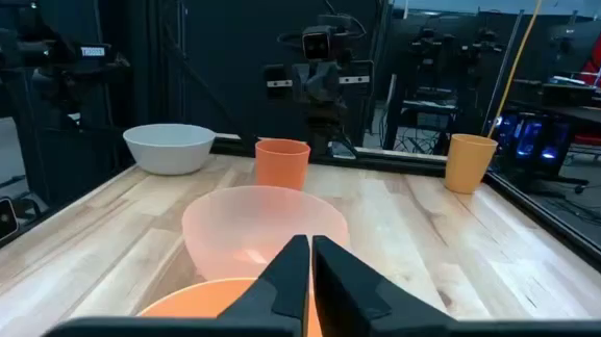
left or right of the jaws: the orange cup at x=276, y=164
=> Left
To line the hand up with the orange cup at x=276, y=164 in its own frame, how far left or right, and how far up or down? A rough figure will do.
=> 1 cm to the left, 8 cm down
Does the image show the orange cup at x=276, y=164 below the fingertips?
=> No
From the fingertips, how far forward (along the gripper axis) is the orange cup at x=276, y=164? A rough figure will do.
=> 38 cm
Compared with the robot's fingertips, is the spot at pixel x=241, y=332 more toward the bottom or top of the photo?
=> Bottom
